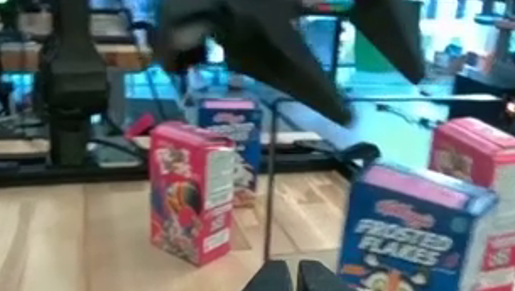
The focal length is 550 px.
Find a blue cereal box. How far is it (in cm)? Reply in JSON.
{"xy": [414, 236], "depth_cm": 29.6}
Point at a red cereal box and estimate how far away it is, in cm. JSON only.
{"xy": [193, 156], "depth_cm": 49.7}
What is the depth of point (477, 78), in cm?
370.3
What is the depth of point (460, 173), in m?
0.396
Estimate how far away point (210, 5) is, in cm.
25.8
